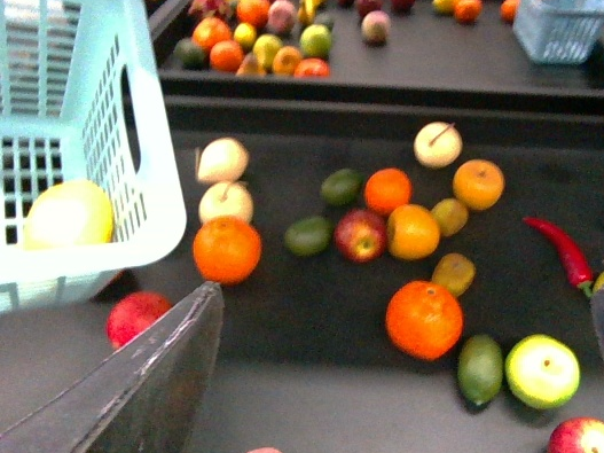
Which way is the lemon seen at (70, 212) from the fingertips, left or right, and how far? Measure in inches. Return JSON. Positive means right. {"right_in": -10.0}
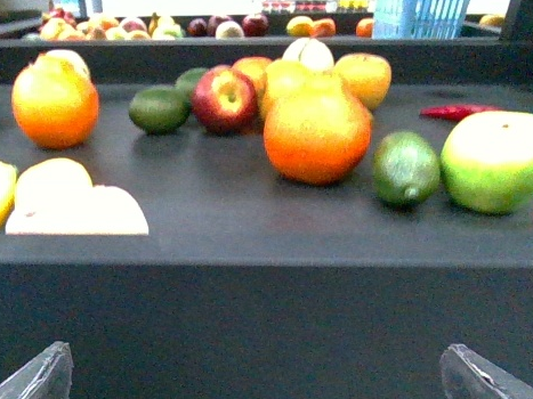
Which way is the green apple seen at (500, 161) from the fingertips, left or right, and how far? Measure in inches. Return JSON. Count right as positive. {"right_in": 7.9}
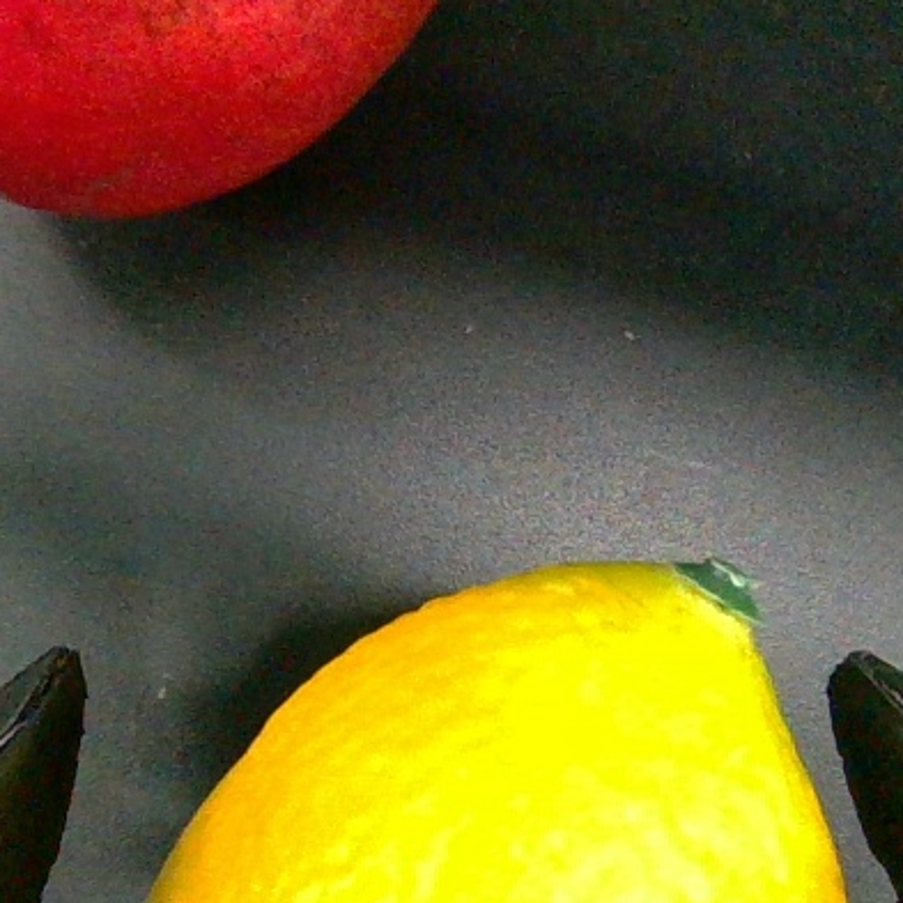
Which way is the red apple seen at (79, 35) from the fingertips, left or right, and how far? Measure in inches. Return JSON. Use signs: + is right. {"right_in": -1.2}
